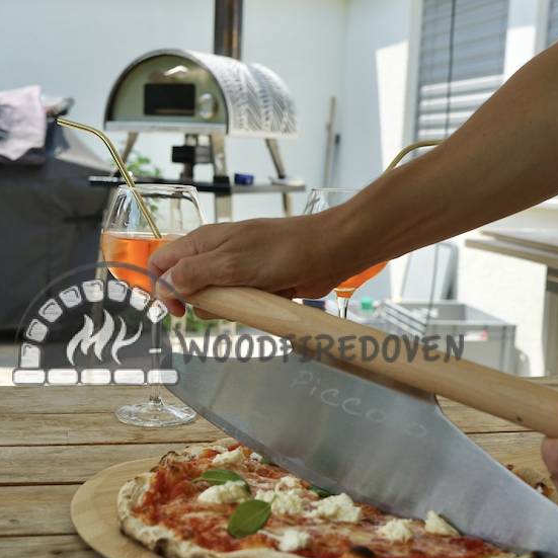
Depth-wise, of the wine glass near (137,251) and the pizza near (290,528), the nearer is the pizza.
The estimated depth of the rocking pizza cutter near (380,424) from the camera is 110.0 centimeters.
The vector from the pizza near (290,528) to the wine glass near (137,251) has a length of 38.2 centimeters.
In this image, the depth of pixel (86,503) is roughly 110.1 centimeters.
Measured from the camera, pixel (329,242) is 114.2 centimeters away.
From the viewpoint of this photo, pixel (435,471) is 106.8 centimeters away.
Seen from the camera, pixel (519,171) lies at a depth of 112.3 centimeters.
